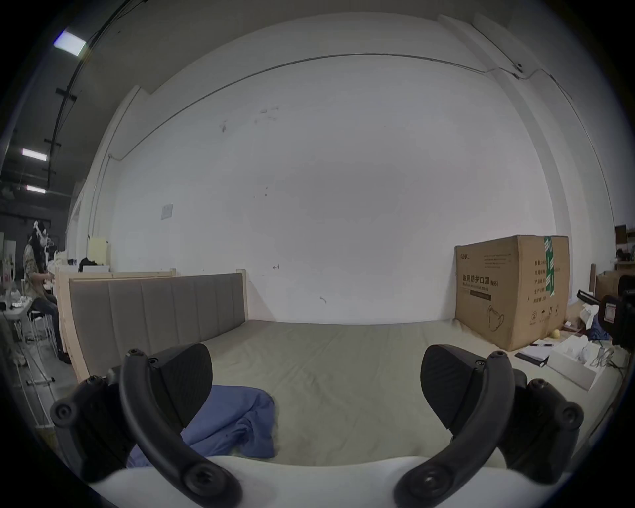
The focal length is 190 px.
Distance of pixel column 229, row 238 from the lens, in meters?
Looks like 1.406 m.

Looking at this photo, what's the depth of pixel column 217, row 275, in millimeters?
It's 1034 mm away.

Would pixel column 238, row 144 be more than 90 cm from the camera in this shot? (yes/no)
Yes

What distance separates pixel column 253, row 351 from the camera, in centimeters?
77.0 cm.

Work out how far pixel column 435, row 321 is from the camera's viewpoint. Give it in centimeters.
That's 101.9 cm.

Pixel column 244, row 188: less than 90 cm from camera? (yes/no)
No

